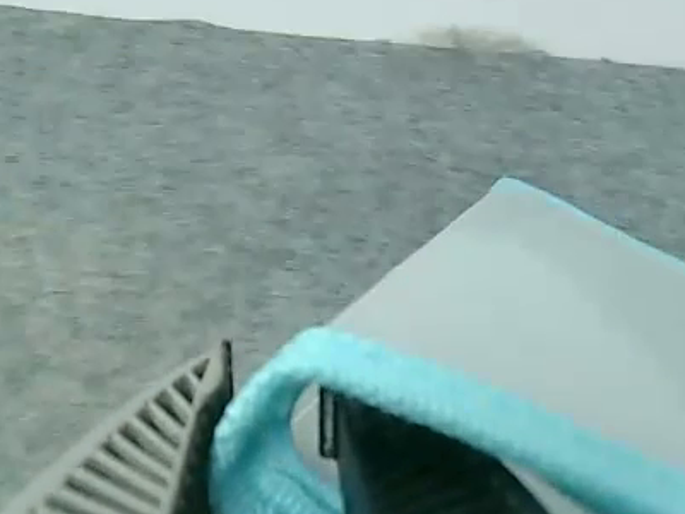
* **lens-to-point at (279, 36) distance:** 0.405 m
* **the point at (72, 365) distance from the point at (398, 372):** 0.183 m
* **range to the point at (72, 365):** 0.258 m
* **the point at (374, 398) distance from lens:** 0.103 m
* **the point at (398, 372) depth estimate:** 0.104 m
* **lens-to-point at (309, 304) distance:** 0.284 m
